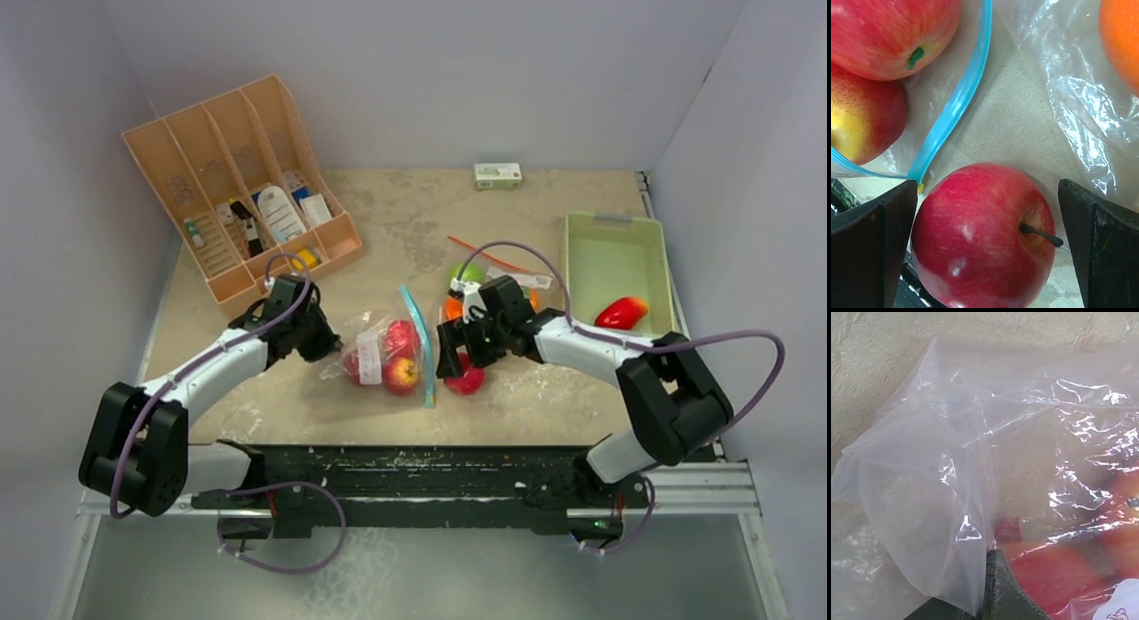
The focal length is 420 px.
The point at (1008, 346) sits 172 mm from the camera.
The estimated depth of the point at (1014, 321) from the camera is 169 mm.
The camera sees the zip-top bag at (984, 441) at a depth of 179 mm.
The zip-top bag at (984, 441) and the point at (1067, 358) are 54 mm apart.
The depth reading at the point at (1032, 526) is 199 mm.
